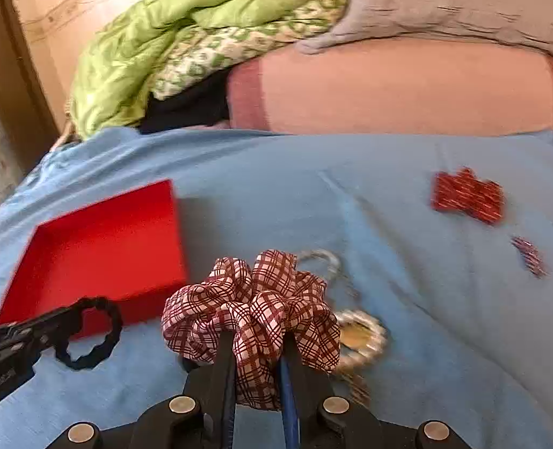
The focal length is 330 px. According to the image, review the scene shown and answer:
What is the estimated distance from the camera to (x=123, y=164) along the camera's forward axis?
2.003 ft

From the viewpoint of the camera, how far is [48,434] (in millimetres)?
181

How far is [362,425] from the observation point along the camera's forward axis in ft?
0.204

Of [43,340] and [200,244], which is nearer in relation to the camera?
[43,340]

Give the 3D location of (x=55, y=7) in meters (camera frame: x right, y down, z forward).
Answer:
(-0.822, -0.878, 0.853)

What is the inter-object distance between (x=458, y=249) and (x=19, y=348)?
14.44 inches

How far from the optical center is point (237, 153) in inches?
23.37

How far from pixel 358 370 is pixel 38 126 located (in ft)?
4.507

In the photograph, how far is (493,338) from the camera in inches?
8.21

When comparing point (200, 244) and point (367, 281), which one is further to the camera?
point (200, 244)

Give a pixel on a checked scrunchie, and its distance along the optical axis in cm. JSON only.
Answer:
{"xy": [254, 304], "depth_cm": 11.9}

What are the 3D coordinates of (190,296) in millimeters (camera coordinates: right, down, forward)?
(-34, 29, 126)

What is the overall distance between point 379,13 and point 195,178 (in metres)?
0.466

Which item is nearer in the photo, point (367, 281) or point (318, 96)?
point (367, 281)

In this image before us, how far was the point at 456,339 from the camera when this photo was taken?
21.5cm

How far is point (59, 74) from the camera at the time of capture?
1.055 metres

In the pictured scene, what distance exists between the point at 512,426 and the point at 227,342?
0.662ft

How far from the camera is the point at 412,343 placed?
0.735ft
